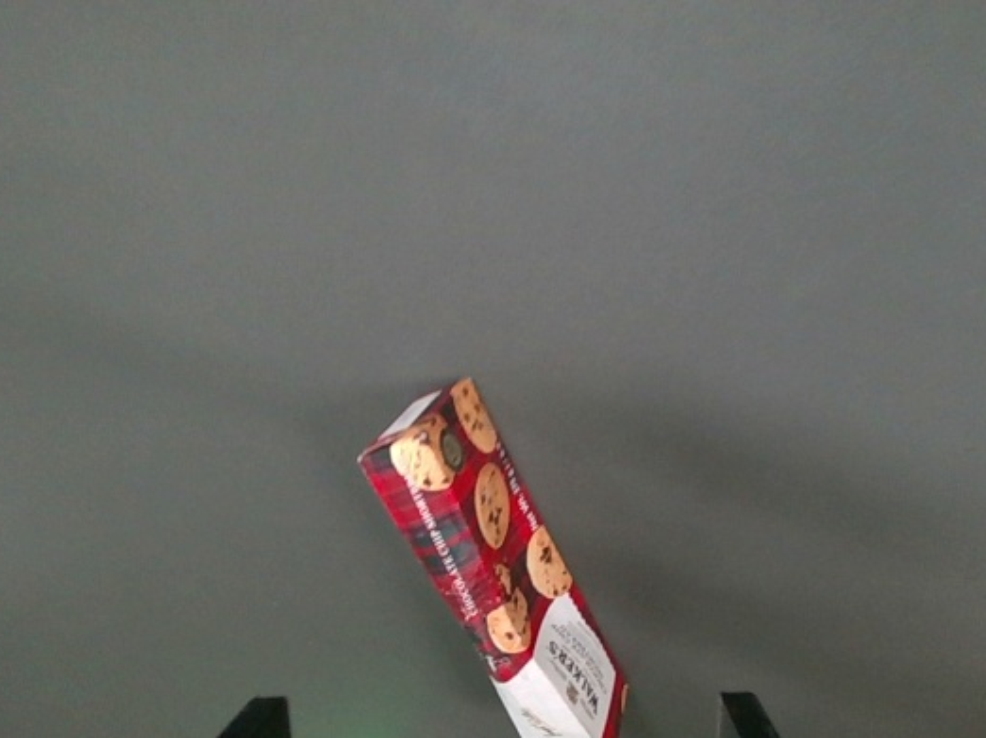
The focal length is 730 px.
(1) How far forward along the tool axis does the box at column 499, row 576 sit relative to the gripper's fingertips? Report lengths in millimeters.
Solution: Approx. 236mm
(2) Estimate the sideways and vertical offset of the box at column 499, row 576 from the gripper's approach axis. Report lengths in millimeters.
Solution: Left by 16mm, down by 50mm
